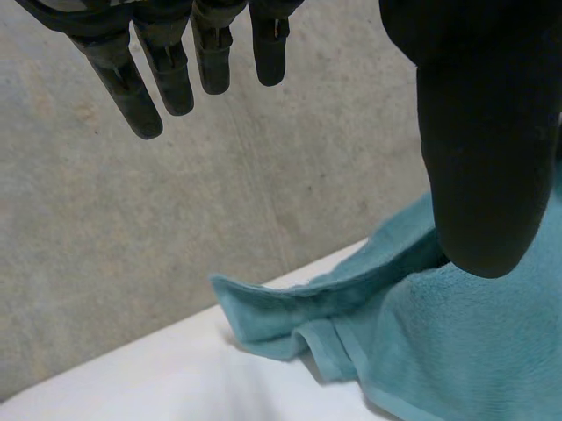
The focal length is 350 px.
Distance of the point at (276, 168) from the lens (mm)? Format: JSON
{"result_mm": 695}

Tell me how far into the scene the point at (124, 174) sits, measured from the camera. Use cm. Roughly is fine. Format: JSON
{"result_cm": 60}

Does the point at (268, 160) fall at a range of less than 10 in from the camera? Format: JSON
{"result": false}

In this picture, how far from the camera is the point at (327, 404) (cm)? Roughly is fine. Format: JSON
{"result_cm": 36}

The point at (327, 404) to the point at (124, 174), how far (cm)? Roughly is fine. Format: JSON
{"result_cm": 49}

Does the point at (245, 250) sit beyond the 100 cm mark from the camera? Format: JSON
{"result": false}

